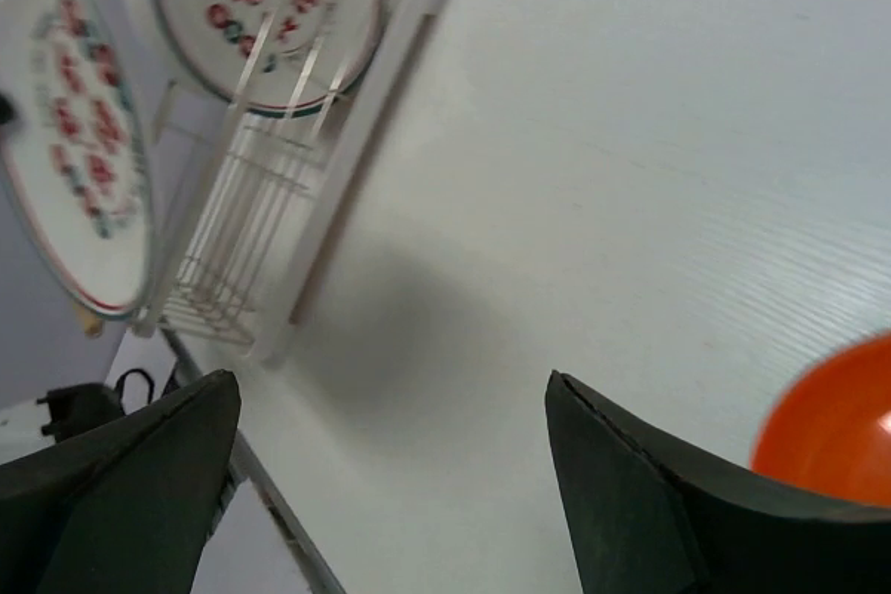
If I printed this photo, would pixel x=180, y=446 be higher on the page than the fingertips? no
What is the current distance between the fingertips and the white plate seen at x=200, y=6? 43.7 centimeters
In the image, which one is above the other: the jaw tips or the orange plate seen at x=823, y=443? the jaw tips
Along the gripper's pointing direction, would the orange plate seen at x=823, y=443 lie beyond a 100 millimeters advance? no
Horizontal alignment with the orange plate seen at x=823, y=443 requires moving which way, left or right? right
